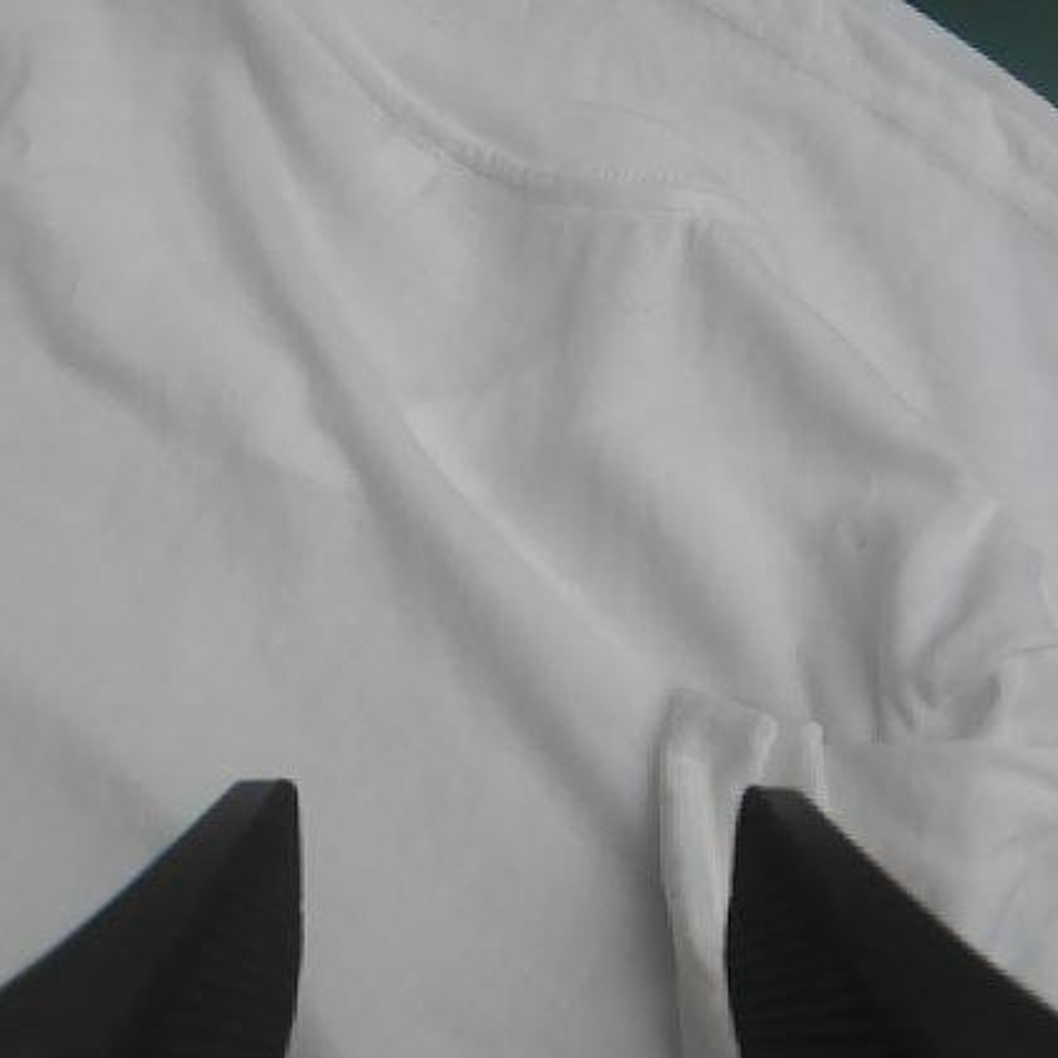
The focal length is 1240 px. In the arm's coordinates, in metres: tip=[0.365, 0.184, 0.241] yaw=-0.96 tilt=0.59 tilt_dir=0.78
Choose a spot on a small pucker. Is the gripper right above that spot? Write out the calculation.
Small pucker: at (908, 683)
Where the gripper would land: (580, 844)
Offset right in the picture ≈ 0.068 m
Offset up in the picture ≈ 0.035 m
Picture right, in the arm's axes = (cos(yaw), sin(yaw)) = (cos(-0.96), sin(-0.96)) = (0.574, -0.819)
Picture up, in the arm's axes = (-sin(yaw), cos(yaw)) = (0.819, 0.574)
Move = offset right * picture right + offset up * picture up = 0.068 * (0.574, -0.819) + 0.035 * (0.819, 0.574) = (0.068, -0.036) m
Goal = tip + move = (0.365, 0.184) + (0.068, -0.036) = (0.433, 0.148) m
Length of the move = sqrt(0.068^2 + (-0.036)^2) = 0.077 m
Lined up (within 0.02 m)? 0.077 >= 0.02, so no
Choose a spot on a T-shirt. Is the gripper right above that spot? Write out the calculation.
T-shirt: at (331, 379)
Where the gripper would land: (580, 844)
Offset right in the picture ≈ -0.063 m
Offset up in the picture ≈ 0.111 m
Picture right, in the arm's axes = (cos(yaw), sin(yaw)) = (cos(-0.96), sin(-0.96)) = (0.574, -0.819)
Picture up, in the arm's axes = (-sin(yaw), cos(yaw)) = (0.819, 0.574)
Move = offset right * picture right + offset up * picture up = -0.063 * (0.574, -0.819) + 0.111 * (0.819, 0.574) = (0.055, 0.115) m
Goal = tip + move = (0.365, 0.184) + (0.055, 0.115) = (0.420, 0.299) m
Length of the move = sqrt(0.055^2 + 0.115^2) = 0.127 m
Lined up (within 0.02 m)? 0.127 >= 0.02, so no
